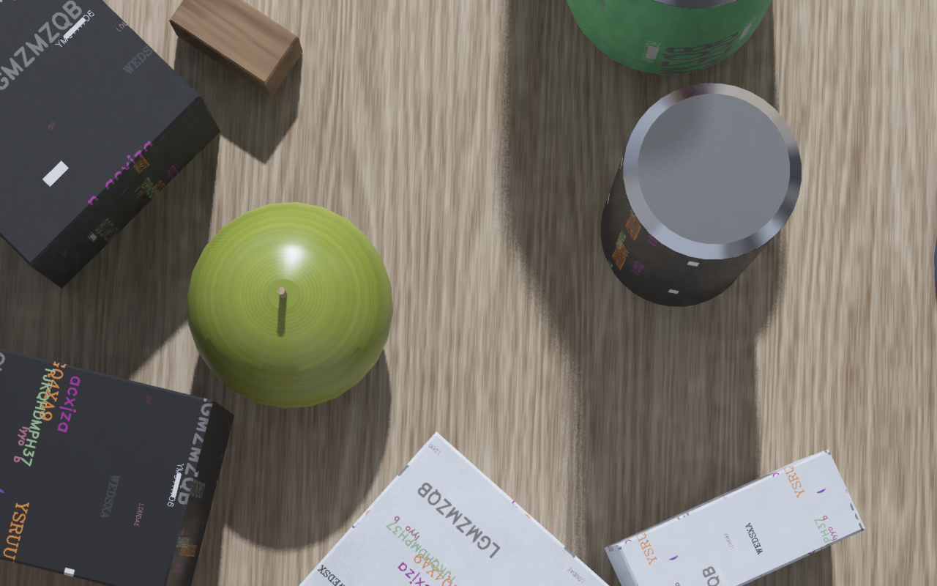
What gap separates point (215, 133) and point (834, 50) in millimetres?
219

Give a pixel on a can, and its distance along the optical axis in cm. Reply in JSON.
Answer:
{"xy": [699, 193], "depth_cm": 72.0}

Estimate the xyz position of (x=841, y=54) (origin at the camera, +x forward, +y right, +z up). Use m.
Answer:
(0.861, 0.131, 0.084)

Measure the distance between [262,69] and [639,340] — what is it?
160 mm

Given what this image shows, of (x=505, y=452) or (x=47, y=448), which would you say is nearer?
(x=47, y=448)

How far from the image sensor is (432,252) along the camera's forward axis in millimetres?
853

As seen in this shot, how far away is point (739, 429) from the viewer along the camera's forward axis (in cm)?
84.6

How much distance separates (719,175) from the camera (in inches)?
28.37

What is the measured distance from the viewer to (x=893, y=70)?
2.823ft

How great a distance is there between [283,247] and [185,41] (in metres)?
0.11

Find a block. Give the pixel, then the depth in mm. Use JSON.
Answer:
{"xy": [239, 40], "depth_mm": 836}

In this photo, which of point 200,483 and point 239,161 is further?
point 239,161

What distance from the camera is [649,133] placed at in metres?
0.72

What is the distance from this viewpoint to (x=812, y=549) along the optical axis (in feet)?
2.51

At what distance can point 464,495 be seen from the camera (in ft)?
2.11

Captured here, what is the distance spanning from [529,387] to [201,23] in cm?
16.8

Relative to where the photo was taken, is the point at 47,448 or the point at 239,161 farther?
the point at 239,161

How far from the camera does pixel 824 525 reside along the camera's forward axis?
0.77 m

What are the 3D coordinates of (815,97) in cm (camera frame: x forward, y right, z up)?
(85.9, 12.2, 6.9)
